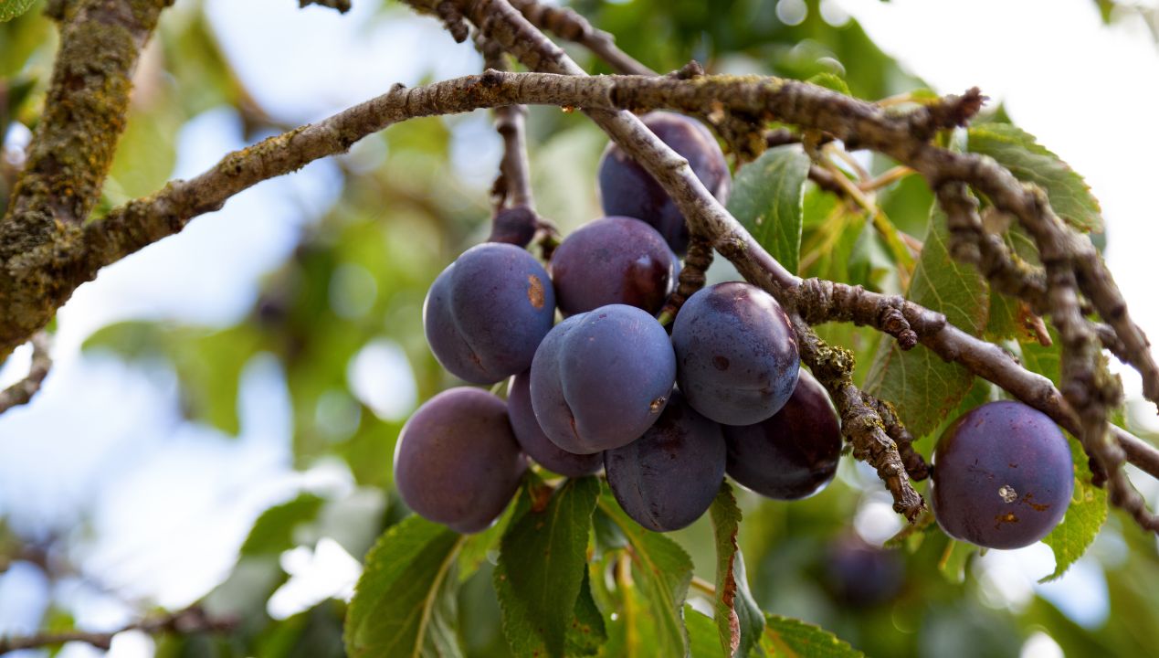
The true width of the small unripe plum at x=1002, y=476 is 4 cm.
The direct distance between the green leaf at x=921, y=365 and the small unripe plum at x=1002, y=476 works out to 4 cm.
